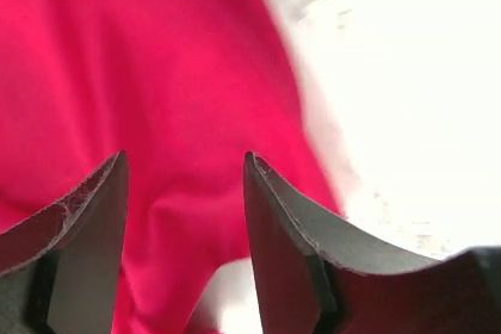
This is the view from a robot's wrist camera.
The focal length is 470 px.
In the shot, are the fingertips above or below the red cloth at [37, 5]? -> below
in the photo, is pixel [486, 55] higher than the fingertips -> yes
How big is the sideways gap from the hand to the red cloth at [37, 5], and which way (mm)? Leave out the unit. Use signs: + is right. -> -76
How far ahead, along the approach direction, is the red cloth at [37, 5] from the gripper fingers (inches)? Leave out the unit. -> 4.4
